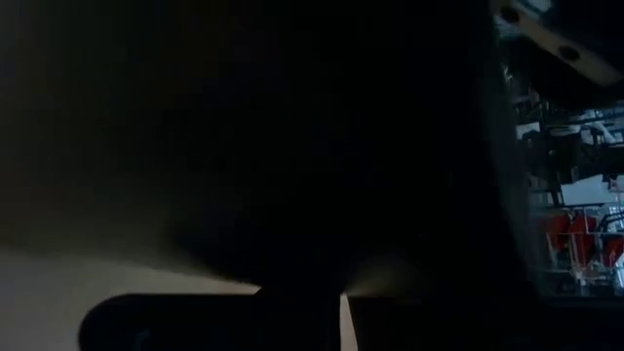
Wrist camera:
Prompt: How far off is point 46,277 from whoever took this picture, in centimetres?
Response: Around 10.5 centimetres

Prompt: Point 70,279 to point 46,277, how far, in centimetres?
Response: Around 0.7 centimetres

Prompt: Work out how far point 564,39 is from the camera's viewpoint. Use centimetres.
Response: Around 9.2 centimetres

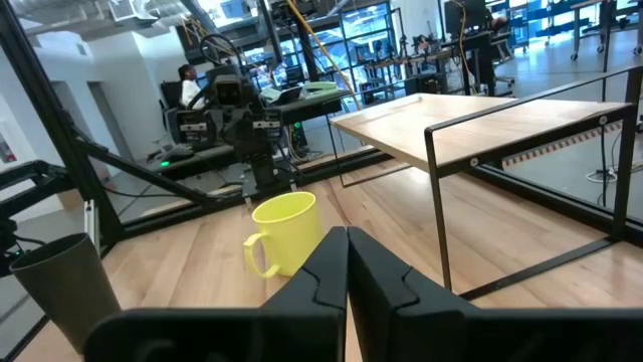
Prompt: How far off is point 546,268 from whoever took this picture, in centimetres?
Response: Around 34.4 centimetres

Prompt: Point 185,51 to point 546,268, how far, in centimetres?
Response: Around 512.2 centimetres

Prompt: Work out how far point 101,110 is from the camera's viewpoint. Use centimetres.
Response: Around 456.8 centimetres

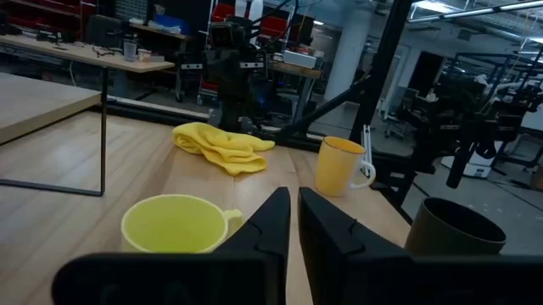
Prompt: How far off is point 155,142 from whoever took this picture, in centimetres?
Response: Around 61.2 centimetres

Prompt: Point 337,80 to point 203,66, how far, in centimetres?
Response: Around 500.5 centimetres

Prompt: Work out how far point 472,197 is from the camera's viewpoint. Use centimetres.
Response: Around 317.8 centimetres

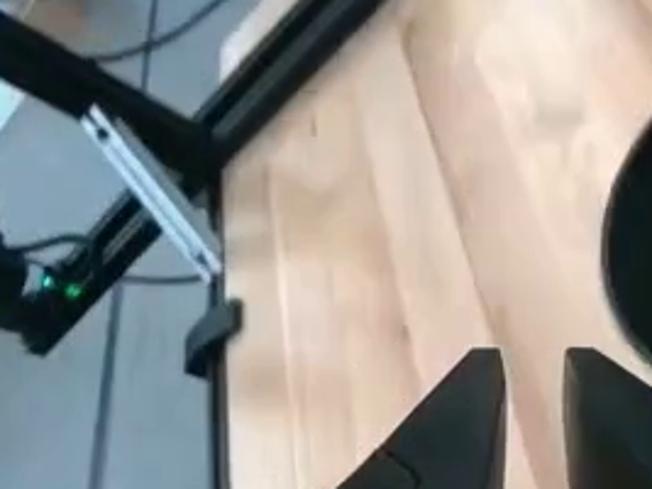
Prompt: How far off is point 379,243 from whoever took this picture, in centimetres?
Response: Around 45.5 centimetres

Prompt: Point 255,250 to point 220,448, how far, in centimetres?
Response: Around 14.0 centimetres

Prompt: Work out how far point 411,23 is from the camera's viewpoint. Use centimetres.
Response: Around 53.0 centimetres

